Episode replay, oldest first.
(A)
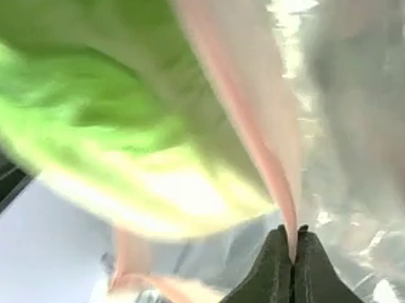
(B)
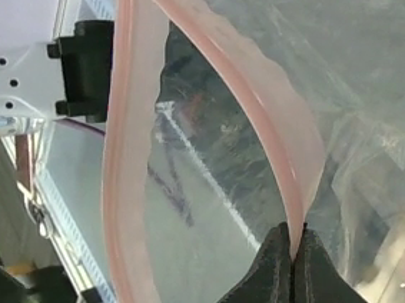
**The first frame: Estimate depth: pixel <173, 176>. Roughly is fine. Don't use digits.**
one hundred seventy-six millimetres

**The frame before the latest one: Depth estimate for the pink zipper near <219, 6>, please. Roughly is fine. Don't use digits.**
one hundred seventy-four millimetres

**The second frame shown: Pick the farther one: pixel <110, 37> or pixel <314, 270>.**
pixel <110, 37>

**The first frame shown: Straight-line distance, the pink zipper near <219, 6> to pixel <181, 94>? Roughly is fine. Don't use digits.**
thirty millimetres

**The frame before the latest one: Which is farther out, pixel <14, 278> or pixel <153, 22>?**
pixel <14, 278>

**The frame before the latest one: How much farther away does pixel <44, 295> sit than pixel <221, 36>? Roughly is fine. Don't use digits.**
six hundred eighty-five millimetres

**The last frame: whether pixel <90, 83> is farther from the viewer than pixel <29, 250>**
no

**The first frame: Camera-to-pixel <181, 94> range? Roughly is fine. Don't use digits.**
one hundred seventy-one millimetres

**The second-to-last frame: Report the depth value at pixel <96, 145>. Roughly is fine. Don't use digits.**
one hundred seventy-six millimetres

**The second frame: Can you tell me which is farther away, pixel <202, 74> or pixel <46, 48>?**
pixel <202, 74>

